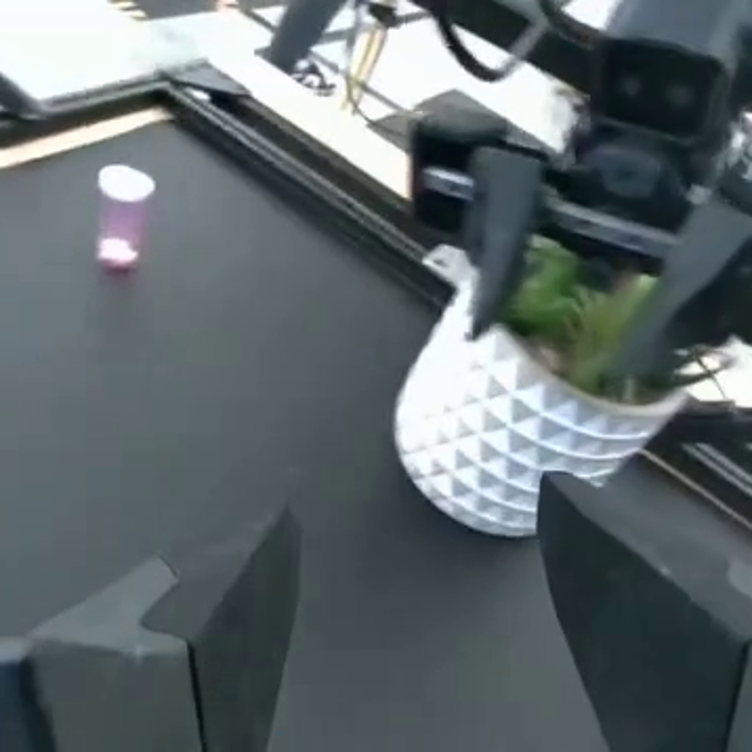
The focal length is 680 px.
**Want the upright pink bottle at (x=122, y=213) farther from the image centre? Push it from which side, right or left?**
Right

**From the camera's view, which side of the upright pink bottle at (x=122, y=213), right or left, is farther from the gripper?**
Left

